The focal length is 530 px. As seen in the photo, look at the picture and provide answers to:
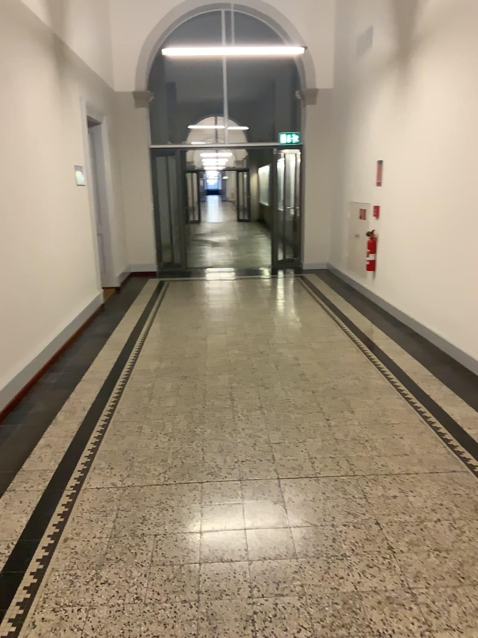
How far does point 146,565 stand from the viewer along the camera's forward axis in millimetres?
2150

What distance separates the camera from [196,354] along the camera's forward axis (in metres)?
4.78

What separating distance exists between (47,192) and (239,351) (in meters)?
2.26

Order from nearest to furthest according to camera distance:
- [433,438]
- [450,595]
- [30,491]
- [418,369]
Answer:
[450,595] → [30,491] → [433,438] → [418,369]

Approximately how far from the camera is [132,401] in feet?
12.5

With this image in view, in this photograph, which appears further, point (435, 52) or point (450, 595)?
point (435, 52)

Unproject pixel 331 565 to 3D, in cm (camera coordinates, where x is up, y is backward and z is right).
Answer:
(-102, -213, 37)

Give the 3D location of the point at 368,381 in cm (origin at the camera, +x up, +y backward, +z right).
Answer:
(-54, -410, 101)

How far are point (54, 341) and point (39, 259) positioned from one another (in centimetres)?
79

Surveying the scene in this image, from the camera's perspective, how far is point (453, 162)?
4461mm

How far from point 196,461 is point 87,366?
1912 mm

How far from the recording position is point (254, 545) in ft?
7.41

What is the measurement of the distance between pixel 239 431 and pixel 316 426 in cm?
49

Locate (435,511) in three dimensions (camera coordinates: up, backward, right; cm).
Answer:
(-92, -246, 92)

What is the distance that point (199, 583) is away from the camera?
2059 mm

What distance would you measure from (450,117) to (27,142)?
3.50m

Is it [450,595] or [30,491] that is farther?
[30,491]

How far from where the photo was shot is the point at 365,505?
2516 millimetres

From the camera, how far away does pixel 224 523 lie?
241cm

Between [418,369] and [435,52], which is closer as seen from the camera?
[418,369]

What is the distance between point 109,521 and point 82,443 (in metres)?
0.84

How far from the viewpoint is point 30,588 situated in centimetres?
204

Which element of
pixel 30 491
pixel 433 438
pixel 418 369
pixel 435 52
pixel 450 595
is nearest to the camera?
pixel 450 595
